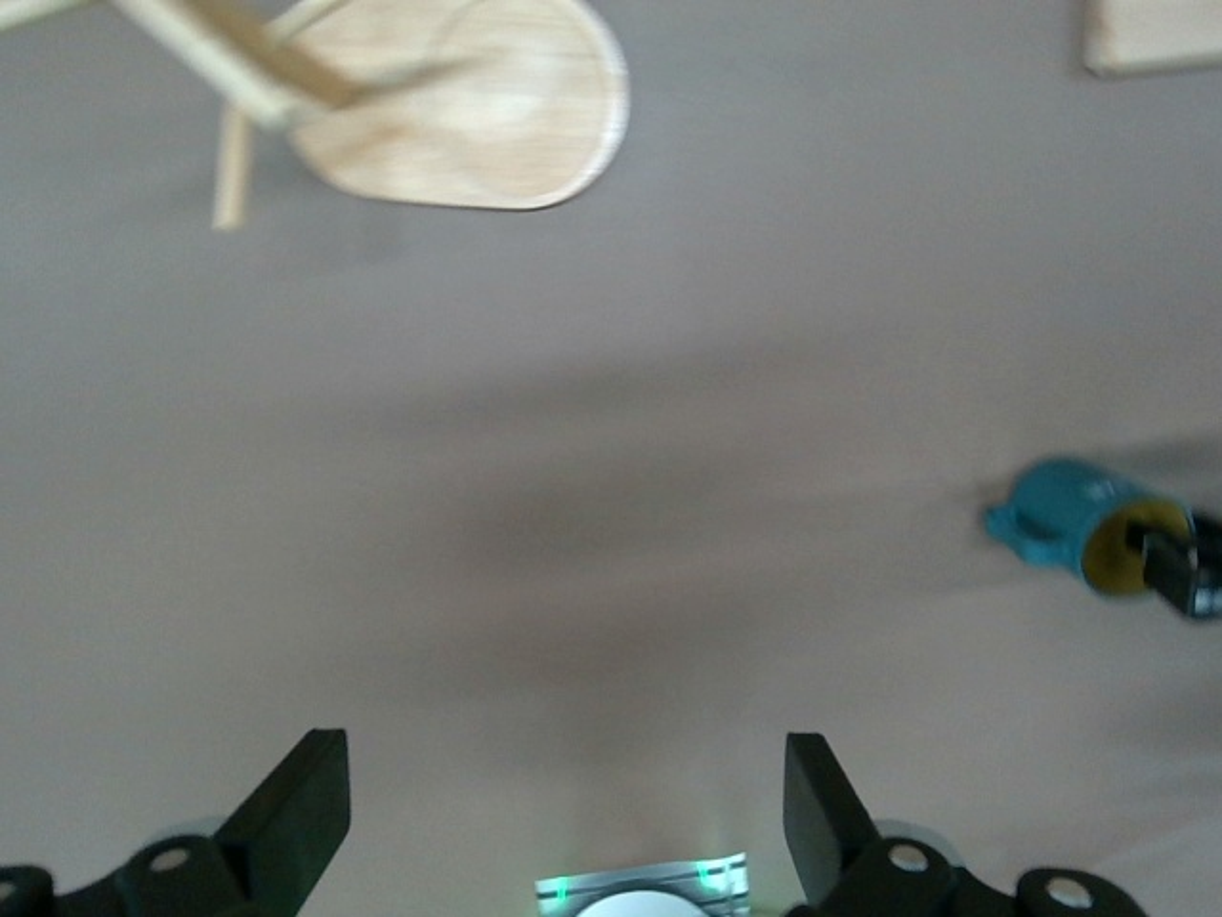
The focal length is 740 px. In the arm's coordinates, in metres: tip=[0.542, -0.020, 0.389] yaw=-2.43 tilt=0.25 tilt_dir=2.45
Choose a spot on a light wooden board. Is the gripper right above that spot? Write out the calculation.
Light wooden board: pixel (499, 109)
Where the gripper would land: (577, 372)
Offset right in the picture ≈ -0.043 m
Offset up in the picture ≈ 0.173 m
Picture right, in the arm's axes = (cos(yaw), sin(yaw)) = (cos(-2.43), sin(-2.43)) = (-0.757, -0.653)
Picture up, in the arm's axes = (-sin(yaw), cos(yaw)) = (0.653, -0.757)
Move = offset right × picture right + offset up × picture up = -0.043 × (-0.757, -0.653) + 0.173 × (0.653, -0.757) = (0.146, -0.103) m
Goal = tip + move = (0.542, -0.020) + (0.146, -0.103) = (0.688, -0.123) m
Distance to move = √(0.146² + (-0.103)²) = 0.179 m
Lined up (within 0.02 m)? 0.179 ≥ 0.02, so no
